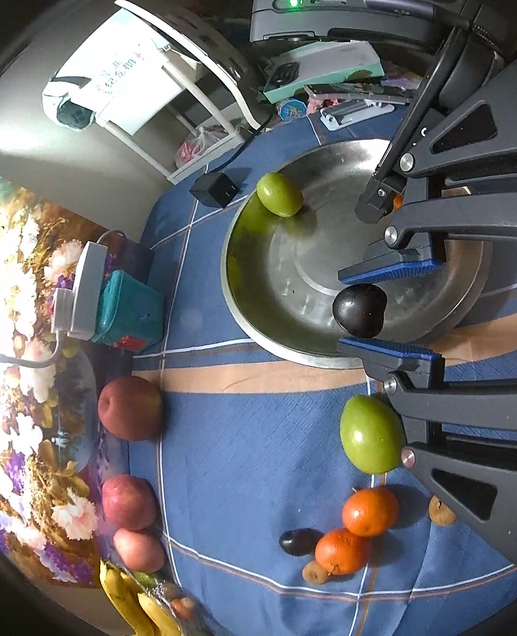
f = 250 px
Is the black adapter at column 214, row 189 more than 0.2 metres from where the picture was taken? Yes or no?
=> Yes
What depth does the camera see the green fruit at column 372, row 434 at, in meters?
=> 0.120
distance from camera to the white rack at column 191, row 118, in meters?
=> 0.602
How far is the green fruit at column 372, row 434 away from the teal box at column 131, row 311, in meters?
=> 0.272
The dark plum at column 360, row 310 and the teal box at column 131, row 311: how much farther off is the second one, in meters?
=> 0.137
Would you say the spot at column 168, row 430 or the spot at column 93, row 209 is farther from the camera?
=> spot at column 93, row 209
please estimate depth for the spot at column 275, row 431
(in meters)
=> 0.176
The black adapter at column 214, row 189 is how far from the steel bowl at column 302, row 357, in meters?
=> 0.263
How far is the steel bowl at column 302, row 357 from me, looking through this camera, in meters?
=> 0.157
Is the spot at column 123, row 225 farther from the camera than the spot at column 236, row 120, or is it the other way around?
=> spot at column 236, row 120
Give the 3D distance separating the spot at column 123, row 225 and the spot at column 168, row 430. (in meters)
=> 0.423
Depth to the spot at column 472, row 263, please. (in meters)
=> 0.125
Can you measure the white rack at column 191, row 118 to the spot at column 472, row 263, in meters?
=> 0.912
